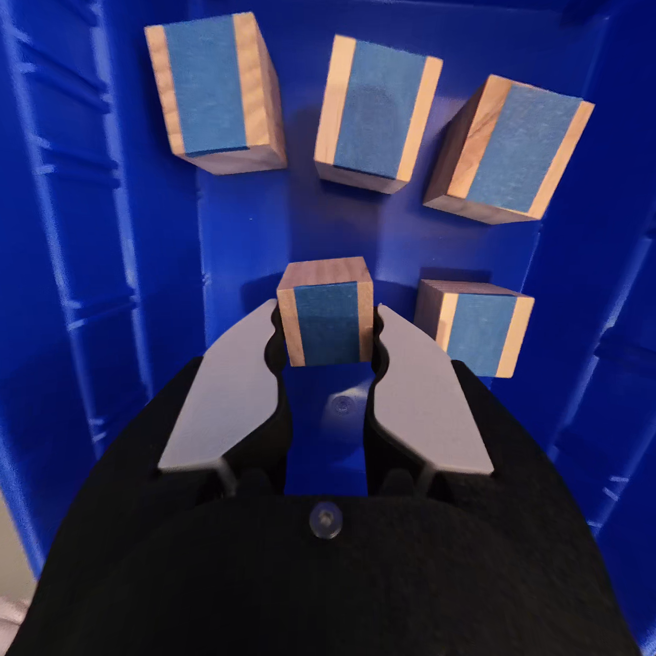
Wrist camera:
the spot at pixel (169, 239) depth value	13.1 cm
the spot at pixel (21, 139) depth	7.4 cm
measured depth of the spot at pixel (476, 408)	7.5 cm
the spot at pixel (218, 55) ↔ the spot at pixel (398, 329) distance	11.8 cm
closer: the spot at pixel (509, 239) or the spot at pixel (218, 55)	the spot at pixel (218, 55)
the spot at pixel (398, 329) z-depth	10.7 cm
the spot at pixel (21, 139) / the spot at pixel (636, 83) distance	20.7 cm
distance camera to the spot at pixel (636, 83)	10.5 cm
